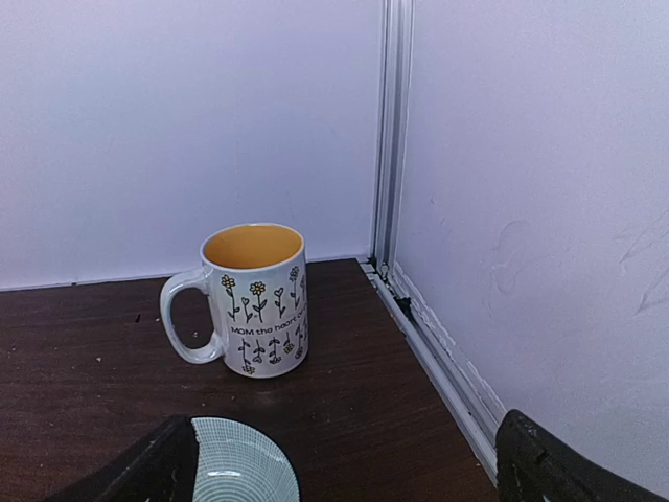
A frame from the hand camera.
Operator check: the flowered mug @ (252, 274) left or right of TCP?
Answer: left
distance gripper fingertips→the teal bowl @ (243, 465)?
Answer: 147 mm
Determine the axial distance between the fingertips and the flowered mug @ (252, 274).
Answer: 156 mm
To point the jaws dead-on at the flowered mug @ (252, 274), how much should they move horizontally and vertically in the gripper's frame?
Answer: left 64 mm, then down 29 mm
